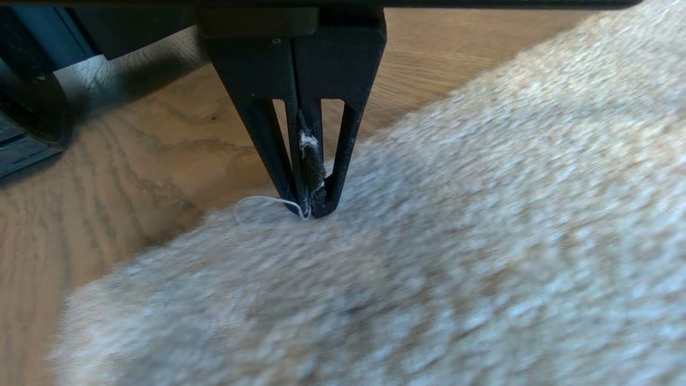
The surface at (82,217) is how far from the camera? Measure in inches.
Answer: 7.0 inches
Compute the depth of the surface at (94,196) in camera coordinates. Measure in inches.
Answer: 7.4 inches
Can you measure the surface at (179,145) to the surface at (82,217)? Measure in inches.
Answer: 2.5 inches
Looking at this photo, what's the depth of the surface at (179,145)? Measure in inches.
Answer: 8.2 inches
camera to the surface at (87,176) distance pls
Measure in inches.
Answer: 8.2 inches
